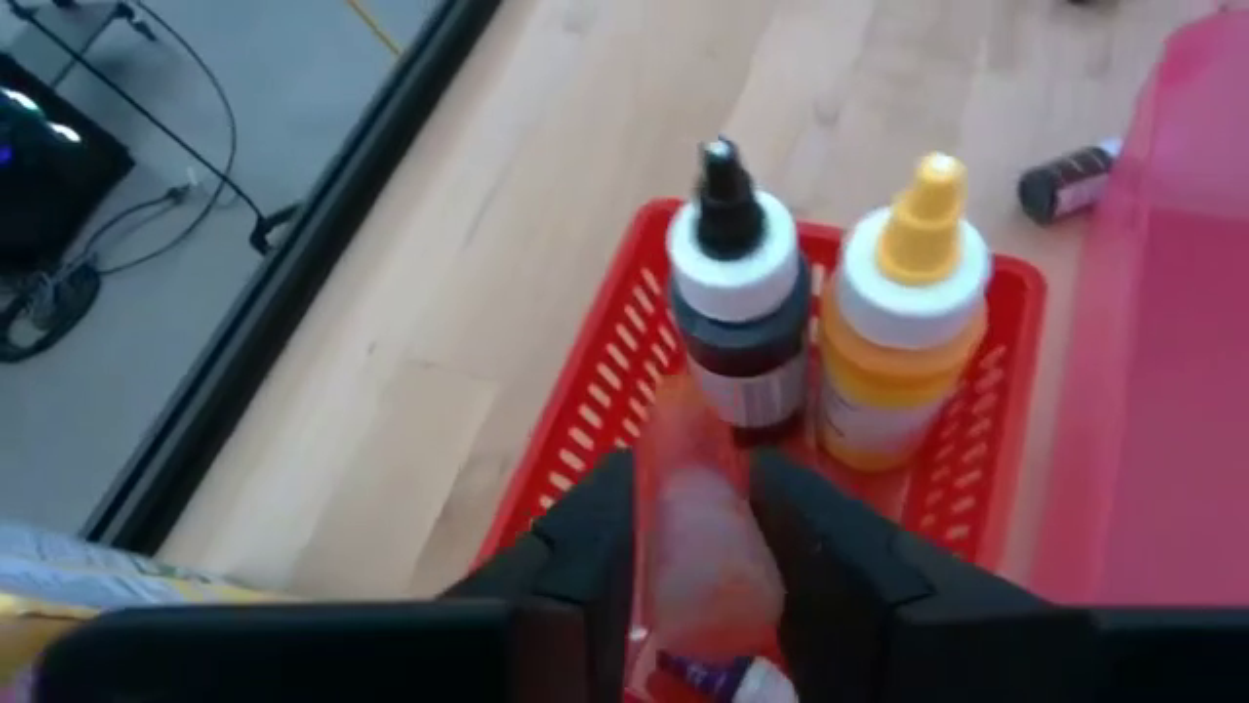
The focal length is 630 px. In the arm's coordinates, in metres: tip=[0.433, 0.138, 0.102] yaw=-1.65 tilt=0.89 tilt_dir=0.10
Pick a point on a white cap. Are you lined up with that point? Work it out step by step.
White cap: pixel (699, 557)
Spot straight below the gripper: (734, 578)
Offset right in the image ≈ 0.002 m
Offset up in the image ≈ -0.018 m, after correcting for the viewing angle (in raw pixels, the point is above the landing spot)
Image right, in the arm's axes = (cos(yaw), sin(yaw)) = (cos(-1.65), sin(-1.65)) = (-0.079, -0.997)
Image up, in the arm's axes = (-sin(yaw), cos(yaw)) = (0.997, -0.079)
Move = offset right · image right + offset up · image up = 0.002 · (-0.079, -0.997) + (-0.018) · (0.997, -0.079) = (-0.018, -0.001) m
New position = tip + move = (0.433, 0.138) + (-0.018, -0.001) = (0.415, 0.137) m
Distance to move = √((-0.018)² + (-0.001)²) = 0.018 m
Lined up (within 0.02 m)? 0.018 < 0.02, so yes
